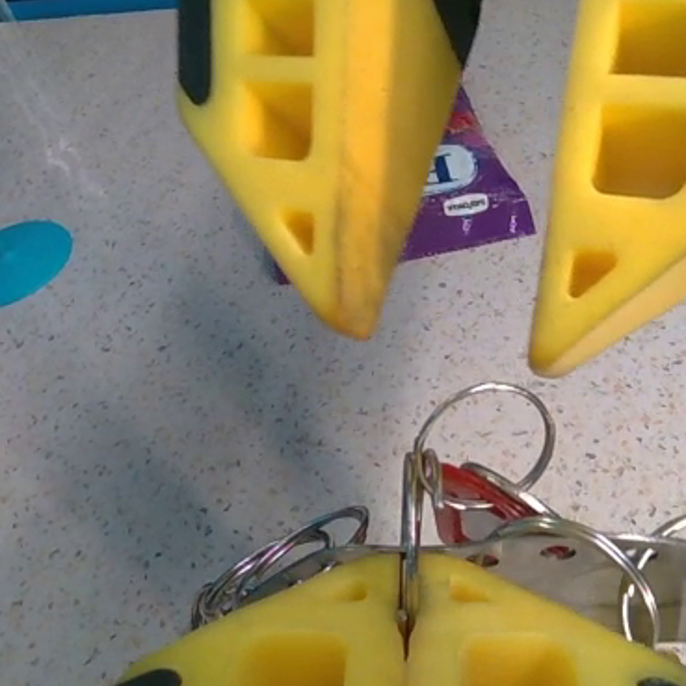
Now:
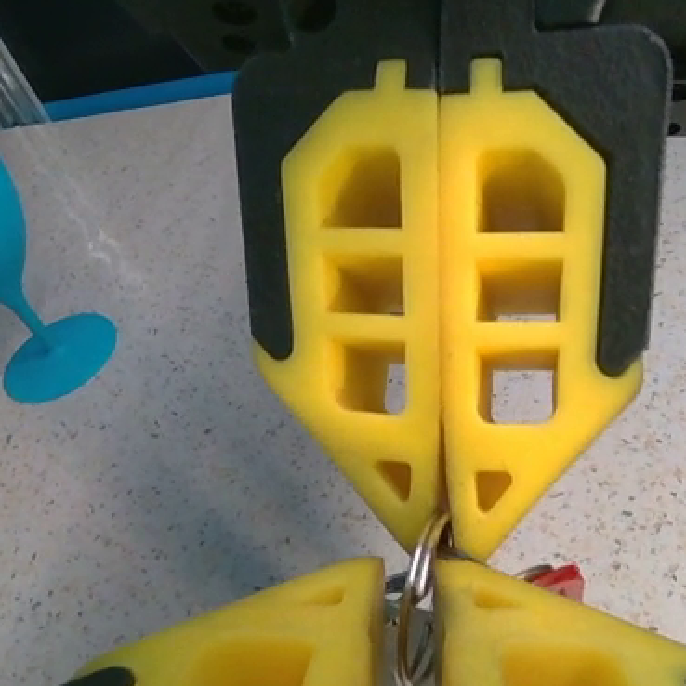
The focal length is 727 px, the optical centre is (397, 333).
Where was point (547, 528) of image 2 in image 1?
[507, 466]
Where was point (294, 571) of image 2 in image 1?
[243, 494]
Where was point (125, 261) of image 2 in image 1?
[86, 170]
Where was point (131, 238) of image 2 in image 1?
[93, 147]
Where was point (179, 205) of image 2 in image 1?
[147, 116]
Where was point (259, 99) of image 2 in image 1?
moved
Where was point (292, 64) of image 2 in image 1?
moved
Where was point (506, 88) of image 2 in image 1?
moved
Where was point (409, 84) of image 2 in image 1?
out of view
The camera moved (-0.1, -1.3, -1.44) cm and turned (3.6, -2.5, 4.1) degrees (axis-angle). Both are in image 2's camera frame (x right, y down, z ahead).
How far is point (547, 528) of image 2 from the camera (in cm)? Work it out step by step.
Same point in image 1: (507, 466)
Lens distortion: small
With the camera's turn undone = (507, 466) rotated by (-3.6, 2.5, -4.1) degrees = (552, 505)
Shift in y = 505 - 528 = -23 px
Pixels from centre = 505 - 333 = 172 px
Depth = (focal length × move down - pixels from centre × move ahead) / shift = (727 × (-1.3) - 172 × (-1.44)) / (-23) = (-945.1 - (-247.68)) / (-23) = -697.42 / (-23) = 30.3 cm
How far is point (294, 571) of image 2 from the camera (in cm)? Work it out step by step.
Same point in image 1: (243, 494)
Lens distortion: small
With the camera's turn undone = (243, 494) rotated by (-3.6, 2.5, -4.1) degrees = (287, 551)
Shift in y = 551 - 571 = -20 px
Pixels from centre = 551 - 333 = 218 px
Depth = (focal length × move down - pixels from centre × move ahead) / shift = (727 × (-1.3) - 218 × (-1.44)) / (-20) = (-945.1 - (-313.92)) / (-20) = -631.18 / (-20) = 31.6 cm
